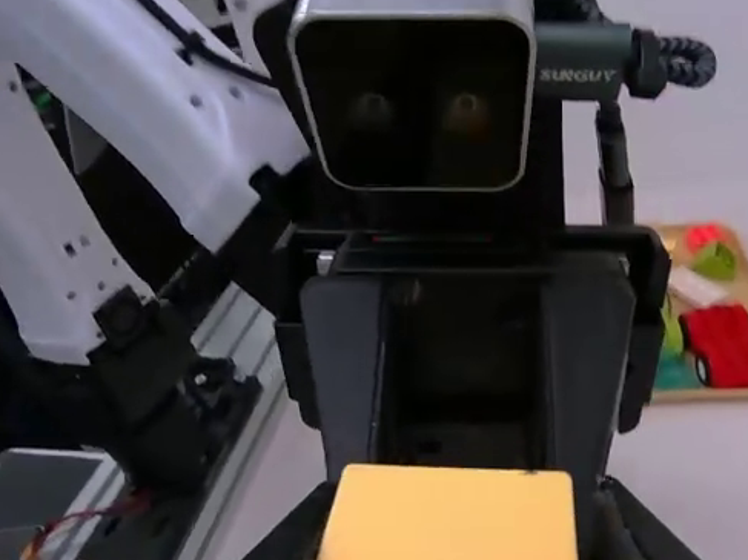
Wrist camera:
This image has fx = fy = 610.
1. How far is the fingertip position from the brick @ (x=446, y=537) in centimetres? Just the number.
2.1
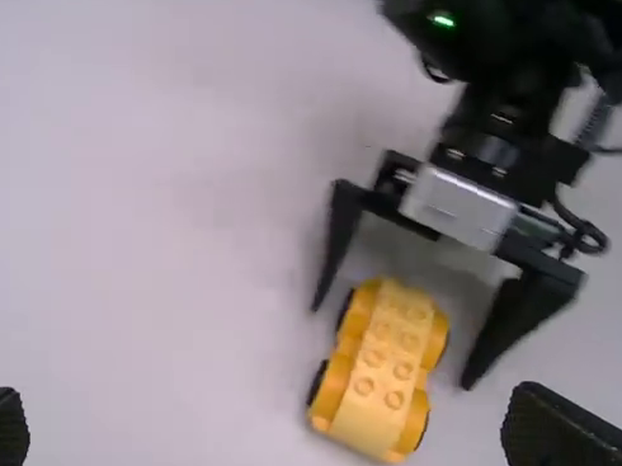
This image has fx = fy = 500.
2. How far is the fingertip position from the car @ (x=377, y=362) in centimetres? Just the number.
17.3
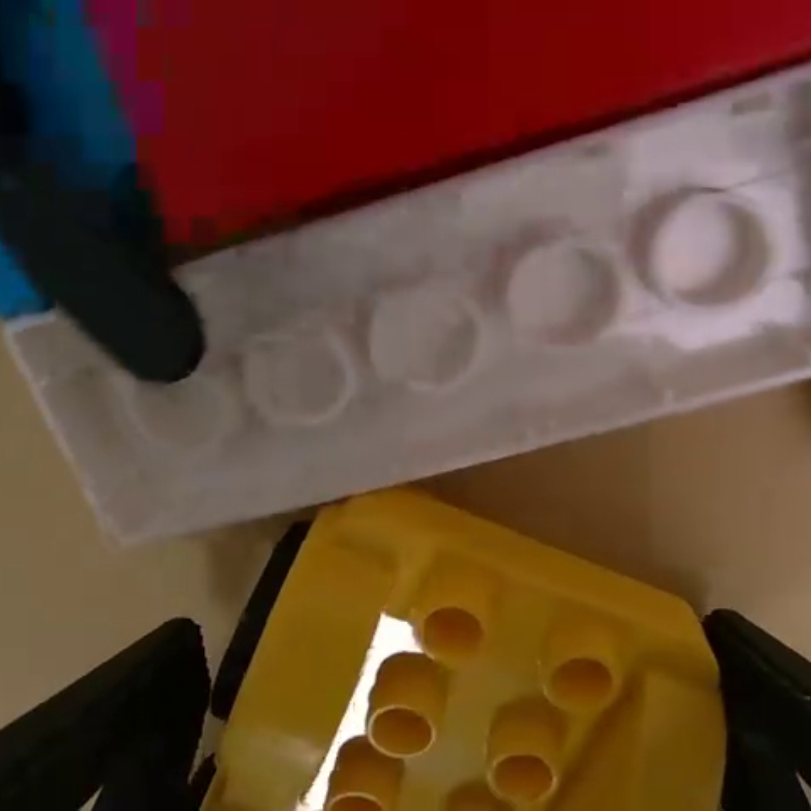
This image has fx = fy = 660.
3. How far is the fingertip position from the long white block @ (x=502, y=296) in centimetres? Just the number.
5.2
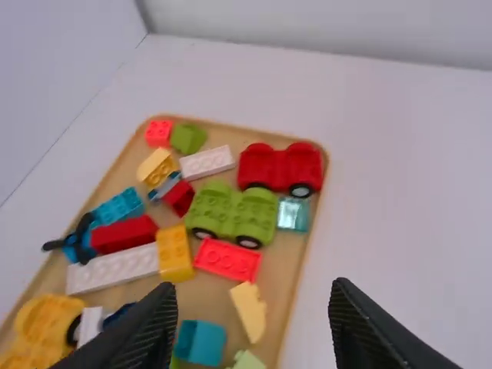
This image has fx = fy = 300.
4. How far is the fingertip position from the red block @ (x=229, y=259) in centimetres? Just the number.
21.1
